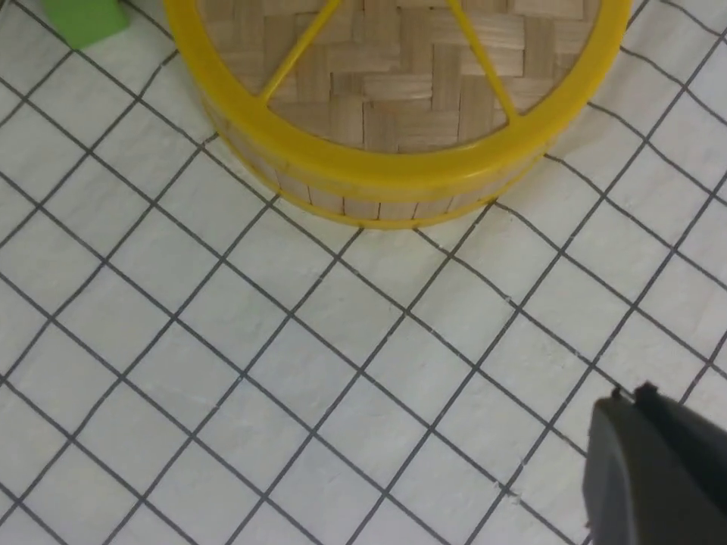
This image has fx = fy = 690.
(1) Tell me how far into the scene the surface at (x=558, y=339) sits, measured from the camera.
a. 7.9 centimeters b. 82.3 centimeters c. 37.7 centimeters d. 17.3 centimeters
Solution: c. 37.7 centimeters
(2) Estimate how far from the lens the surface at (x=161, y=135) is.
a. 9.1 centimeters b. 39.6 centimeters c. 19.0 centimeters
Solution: b. 39.6 centimeters
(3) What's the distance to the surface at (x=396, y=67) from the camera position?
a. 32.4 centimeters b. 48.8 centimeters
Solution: a. 32.4 centimeters
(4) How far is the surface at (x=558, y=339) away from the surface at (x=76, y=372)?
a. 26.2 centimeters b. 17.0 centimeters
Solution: a. 26.2 centimeters
